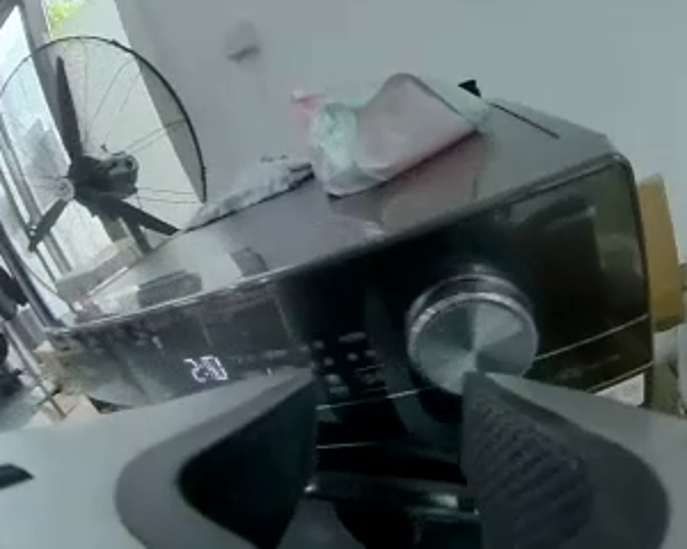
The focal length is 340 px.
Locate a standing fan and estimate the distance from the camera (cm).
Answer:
(111,174), 96.6 cm

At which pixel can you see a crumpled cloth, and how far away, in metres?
(397,129), 0.268 metres

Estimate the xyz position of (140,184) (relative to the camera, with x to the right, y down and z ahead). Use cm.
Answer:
(-76.3, -31.2, 118.5)

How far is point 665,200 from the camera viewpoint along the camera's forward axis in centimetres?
81.1

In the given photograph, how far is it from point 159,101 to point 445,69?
3.233ft

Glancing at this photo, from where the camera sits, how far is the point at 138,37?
39.03 inches

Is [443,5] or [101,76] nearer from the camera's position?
[443,5]

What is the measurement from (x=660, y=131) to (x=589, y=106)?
27.9cm

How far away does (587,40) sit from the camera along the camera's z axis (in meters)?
0.712

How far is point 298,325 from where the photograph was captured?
0.210 m

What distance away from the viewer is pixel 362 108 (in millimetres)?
245

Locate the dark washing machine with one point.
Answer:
(569, 236)

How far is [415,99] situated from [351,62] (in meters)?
0.817

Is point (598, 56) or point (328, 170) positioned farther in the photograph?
point (598, 56)

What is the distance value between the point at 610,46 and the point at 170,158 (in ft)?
5.006

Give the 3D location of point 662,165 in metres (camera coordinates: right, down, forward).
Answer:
(1.055, -0.323, 0.826)

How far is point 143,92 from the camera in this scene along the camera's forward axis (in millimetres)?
1058

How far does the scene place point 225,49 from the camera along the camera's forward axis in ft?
3.171

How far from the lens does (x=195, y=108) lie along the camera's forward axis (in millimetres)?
1085

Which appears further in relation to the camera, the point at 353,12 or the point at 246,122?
the point at 246,122
